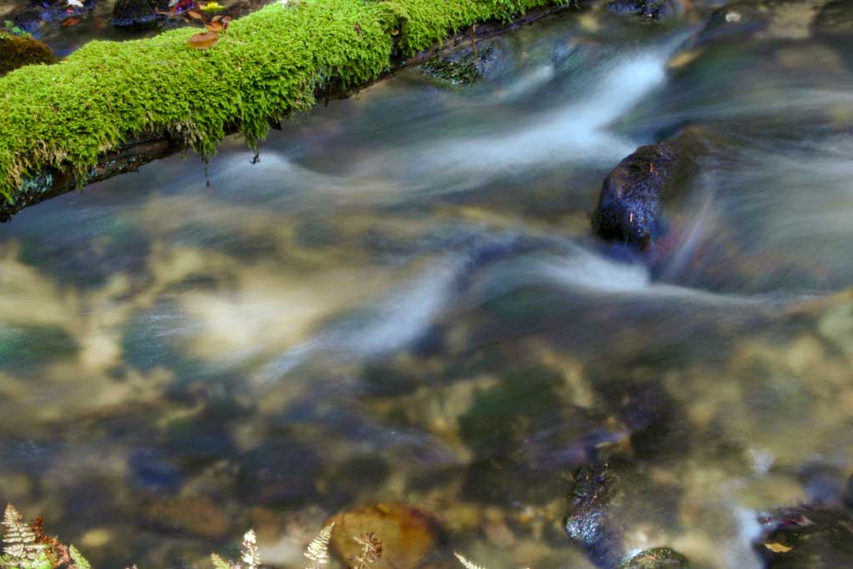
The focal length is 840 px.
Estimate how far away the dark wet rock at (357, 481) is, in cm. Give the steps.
Opposite edges: (319, 494), (388, 468)
Actual size ≈ 39.6 cm
Size in the image = √((388 − 319)² + (494 − 468)²) = 74 px
Depth = focal length × actual size / size in the image = 840 × 39.6 / 74 = 449.5 cm
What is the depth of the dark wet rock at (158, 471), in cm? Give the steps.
Opposite edges: (130, 455), (178, 485)
Actual size ≈ 31.7 cm
Size in the image = √((178 − 130)² + (485 − 455)²) = 57 px
Depth = focal length × actual size / size in the image = 840 × 31.7 / 57 = 467.2 cm
